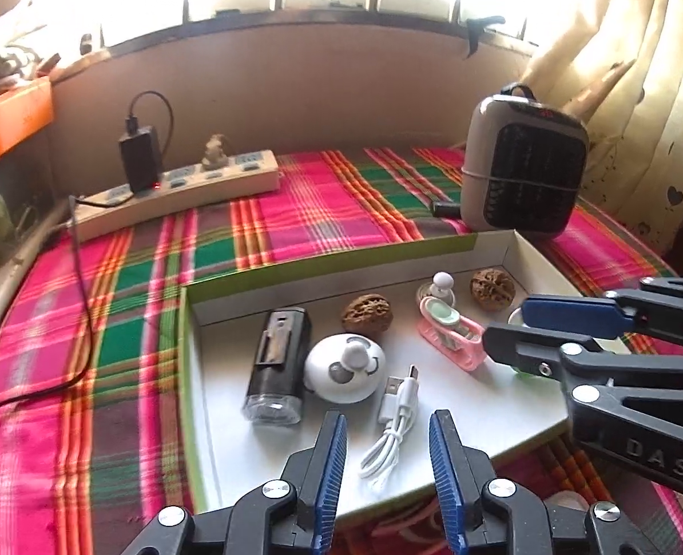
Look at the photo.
Operator: How far away does the spot at column 516, row 176 sit from the point where this was shot?
Robot: 26.6 cm.
Operator: Compute the depth of the spot at column 371, row 332 in camera coordinates.
Robot: 19.5 cm.
Operator: Of the spot at column 539, row 447 and the spot at column 413, row 545, is the latter farther from the camera?
Robot: Nope.
